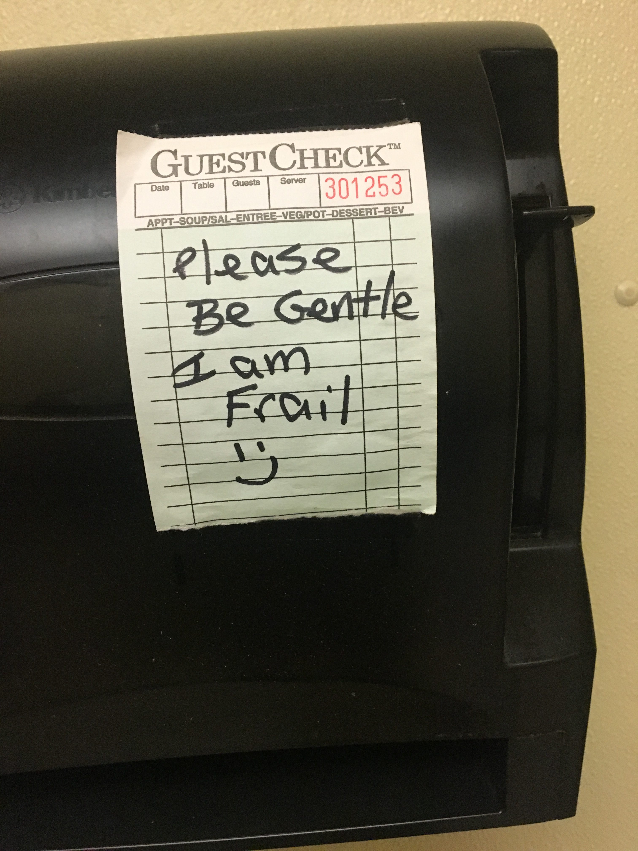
Input: Tell me how wide the guest check slip is.
A: 1.3 cm
B: 4.7 cm
C: 9.0 cm
D: 2.5 cm
Output: C
Input: Give me the range from the camera to the guest check slip.
A: 67.2 cm
B: 37.4 cm
C: 20.8 cm
Output: C
